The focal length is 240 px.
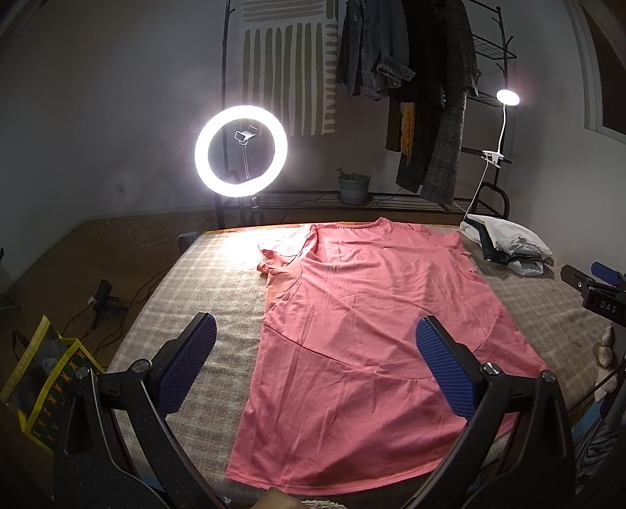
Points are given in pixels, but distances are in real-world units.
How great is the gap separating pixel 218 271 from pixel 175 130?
1.21 m

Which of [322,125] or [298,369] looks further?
[322,125]

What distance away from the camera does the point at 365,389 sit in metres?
0.26

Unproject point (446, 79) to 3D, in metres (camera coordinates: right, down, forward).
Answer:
(0.487, -0.620, 0.623)

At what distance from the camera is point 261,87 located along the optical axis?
753 millimetres

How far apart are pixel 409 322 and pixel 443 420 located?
17.4 centimetres

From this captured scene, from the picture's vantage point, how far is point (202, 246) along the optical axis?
62.4cm

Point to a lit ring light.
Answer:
(241, 151)

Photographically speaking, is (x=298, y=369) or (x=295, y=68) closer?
(x=298, y=369)

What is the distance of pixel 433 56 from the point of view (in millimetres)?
574

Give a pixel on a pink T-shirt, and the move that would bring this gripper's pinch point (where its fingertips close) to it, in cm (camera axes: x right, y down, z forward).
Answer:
(364, 314), offset (8.3, 7.1, 24.8)

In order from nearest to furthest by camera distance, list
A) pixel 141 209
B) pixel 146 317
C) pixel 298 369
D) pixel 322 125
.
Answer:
pixel 298 369, pixel 146 317, pixel 322 125, pixel 141 209

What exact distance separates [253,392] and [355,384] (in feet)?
0.43

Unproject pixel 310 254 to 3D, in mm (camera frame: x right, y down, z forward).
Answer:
(-7, 12, 554)

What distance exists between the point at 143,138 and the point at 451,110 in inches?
68.76

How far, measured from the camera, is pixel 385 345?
0.32 metres

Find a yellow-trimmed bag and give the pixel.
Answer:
(42,375)

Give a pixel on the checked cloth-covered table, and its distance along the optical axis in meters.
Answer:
(204, 282), 0.489 meters

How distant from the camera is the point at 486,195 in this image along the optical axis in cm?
113.8

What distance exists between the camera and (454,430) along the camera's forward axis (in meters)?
0.18

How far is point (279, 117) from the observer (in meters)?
0.84
